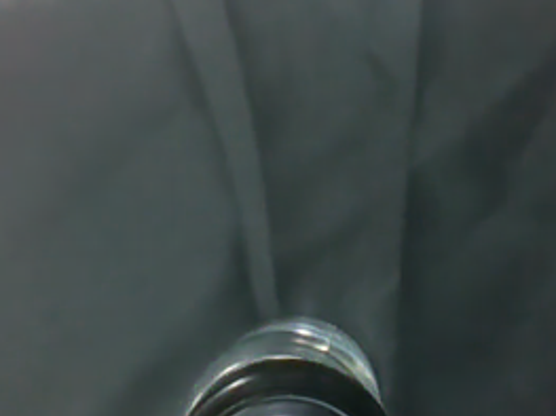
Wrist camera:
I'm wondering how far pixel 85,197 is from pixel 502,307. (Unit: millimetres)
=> around 167 millimetres
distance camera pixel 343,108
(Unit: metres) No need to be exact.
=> around 0.37 metres
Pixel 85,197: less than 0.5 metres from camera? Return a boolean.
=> true
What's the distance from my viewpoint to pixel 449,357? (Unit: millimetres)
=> around 367 millimetres
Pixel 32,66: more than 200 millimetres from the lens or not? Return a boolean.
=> true
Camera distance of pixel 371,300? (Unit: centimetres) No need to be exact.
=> around 37 centimetres
